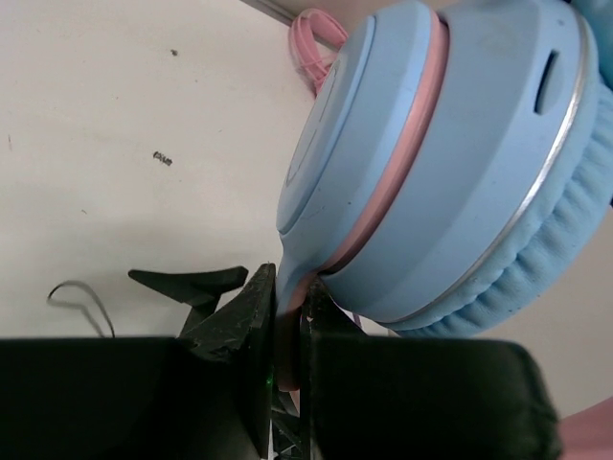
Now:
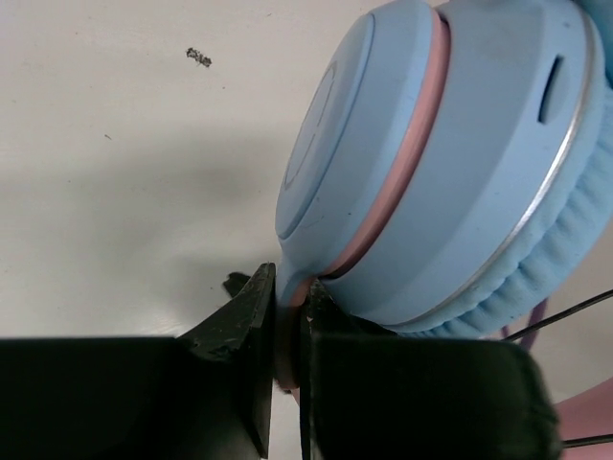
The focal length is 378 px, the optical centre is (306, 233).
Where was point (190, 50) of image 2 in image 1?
[156, 153]
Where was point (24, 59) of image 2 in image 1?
[30, 155]
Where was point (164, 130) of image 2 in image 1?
[129, 209]
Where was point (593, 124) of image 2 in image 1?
moved
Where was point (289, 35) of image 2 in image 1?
[236, 145]
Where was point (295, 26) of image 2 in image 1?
[240, 139]
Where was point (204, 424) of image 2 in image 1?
on the gripper
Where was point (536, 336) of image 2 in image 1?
hidden
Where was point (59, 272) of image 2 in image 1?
[27, 316]
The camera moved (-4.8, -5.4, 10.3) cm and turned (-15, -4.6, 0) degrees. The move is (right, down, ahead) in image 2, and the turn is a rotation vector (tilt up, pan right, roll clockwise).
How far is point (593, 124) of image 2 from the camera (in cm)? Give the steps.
Same point in image 1: it moved, so can't triangulate
Estimated depth ≈ 8.0 cm
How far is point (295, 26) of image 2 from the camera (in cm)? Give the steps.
Same point in image 1: (240, 139)
Lens distortion: small
With the camera's turn undone = (240, 139) rotated by (15, 4.6, 0) degrees = (266, 26)
Parallax in x = 266 - 295 = -29 px
Pixels from centre = 266 - 306 = -40 px
Depth = (focal length * move right - pixels from centre * move ahead) / parallax = (378 * (-4.8) - (-40) * 10.3) / (-29) = (-1814.4 - (-412)) / (-29) = -1402.4 / (-29) = 48.4 cm
